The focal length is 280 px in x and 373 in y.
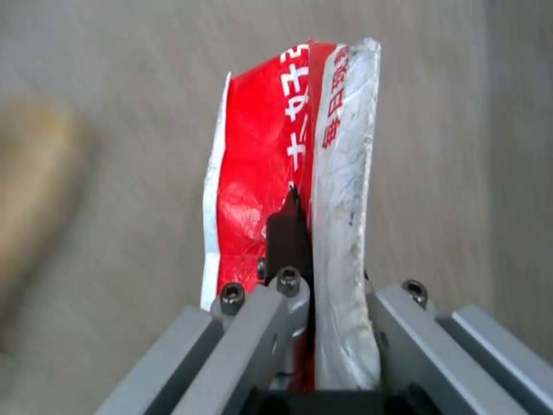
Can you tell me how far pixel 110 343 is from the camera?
261mm

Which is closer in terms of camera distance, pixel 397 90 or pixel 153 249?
pixel 153 249

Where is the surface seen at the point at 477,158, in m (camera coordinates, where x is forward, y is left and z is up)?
(0.336, -0.243, 0.044)

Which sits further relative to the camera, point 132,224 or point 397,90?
point 397,90

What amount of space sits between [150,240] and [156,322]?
0.064 meters

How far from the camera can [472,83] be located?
373 millimetres

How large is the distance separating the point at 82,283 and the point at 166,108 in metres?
0.167

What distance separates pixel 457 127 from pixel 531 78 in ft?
0.431

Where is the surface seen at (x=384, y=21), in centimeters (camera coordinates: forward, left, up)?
(40.7, -15.7, 20.4)

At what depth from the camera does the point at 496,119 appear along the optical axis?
355 mm

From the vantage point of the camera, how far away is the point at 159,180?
31.1 centimetres

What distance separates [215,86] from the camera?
1.171 feet

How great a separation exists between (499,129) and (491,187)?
68mm

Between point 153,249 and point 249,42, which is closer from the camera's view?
point 153,249

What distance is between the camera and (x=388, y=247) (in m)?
0.299

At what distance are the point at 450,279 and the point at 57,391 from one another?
1.256 ft

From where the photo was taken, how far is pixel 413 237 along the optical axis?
303 mm

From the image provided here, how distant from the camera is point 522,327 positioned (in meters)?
0.276

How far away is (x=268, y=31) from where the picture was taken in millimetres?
394

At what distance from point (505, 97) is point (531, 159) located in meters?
0.073

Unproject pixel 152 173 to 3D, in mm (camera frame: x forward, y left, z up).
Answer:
(311, 138, 29)
